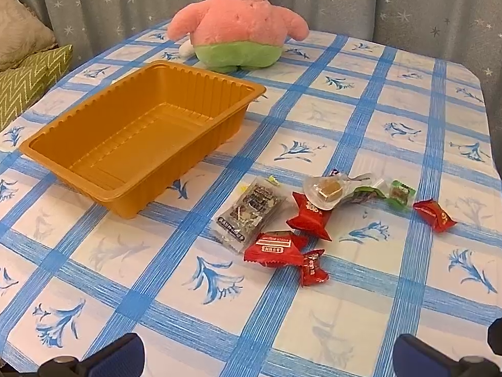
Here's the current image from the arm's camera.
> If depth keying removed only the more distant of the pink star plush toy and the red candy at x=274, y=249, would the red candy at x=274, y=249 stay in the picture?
Yes.
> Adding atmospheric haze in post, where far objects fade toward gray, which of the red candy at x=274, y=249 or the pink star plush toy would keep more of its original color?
The red candy.
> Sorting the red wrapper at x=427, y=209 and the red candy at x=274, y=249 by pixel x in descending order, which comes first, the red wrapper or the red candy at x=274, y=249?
The red wrapper.
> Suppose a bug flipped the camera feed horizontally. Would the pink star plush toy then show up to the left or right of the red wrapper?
Right.
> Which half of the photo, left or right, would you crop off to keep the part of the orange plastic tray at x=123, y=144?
Right.
